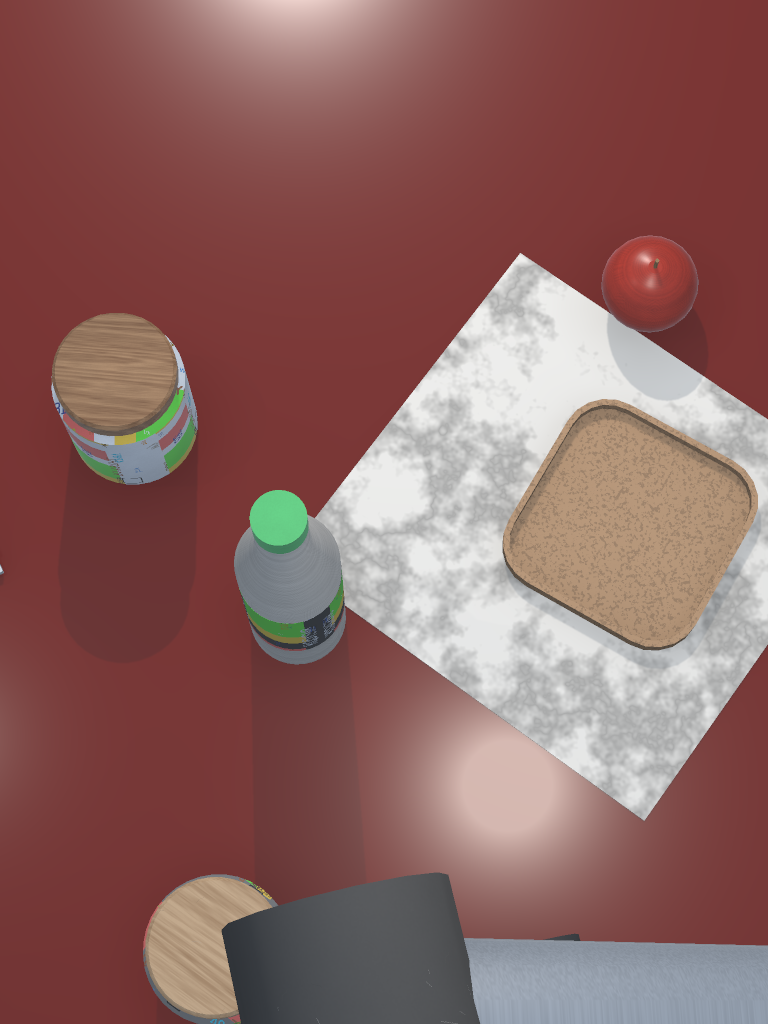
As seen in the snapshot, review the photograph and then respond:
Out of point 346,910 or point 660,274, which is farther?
point 660,274

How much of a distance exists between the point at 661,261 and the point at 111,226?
36.4 cm

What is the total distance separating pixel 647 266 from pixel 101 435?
1.173ft

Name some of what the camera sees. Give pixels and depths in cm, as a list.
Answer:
- bottle (290, 580): 111.2 cm
- tray (630, 524): 129.3 cm

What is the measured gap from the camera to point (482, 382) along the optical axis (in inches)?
52.08

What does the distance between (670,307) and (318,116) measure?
0.278 m

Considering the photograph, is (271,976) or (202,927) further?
(202,927)

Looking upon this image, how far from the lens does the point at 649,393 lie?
132.0cm

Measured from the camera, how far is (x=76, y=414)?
1204mm

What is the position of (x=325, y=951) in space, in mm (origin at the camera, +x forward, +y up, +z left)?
(575, -124, 16)

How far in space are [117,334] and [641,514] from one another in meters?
0.348

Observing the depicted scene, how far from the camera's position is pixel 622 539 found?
1.291 meters

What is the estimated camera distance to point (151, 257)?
1.349 m

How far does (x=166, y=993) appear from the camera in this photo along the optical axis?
112.3cm

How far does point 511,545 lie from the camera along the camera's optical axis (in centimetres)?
129.0

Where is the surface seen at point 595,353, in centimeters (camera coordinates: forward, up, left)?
(132.8, 10.3, -13.8)

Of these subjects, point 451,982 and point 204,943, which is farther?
point 204,943

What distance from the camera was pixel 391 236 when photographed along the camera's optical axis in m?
1.352
